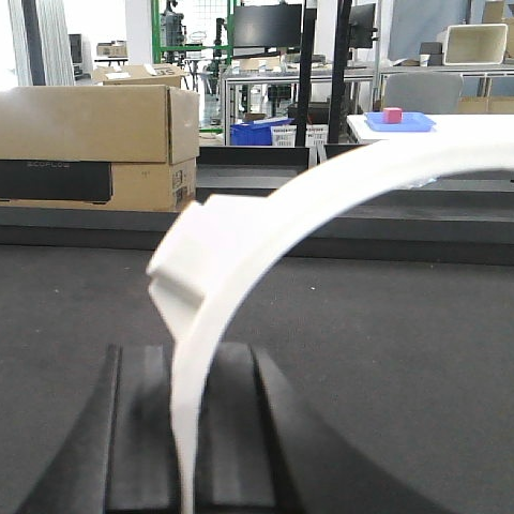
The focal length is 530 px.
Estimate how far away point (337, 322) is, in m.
0.719
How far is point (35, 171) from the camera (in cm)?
97.8
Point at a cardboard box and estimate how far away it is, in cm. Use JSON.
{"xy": [90, 147], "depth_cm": 94.0}
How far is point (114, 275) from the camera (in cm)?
87.7
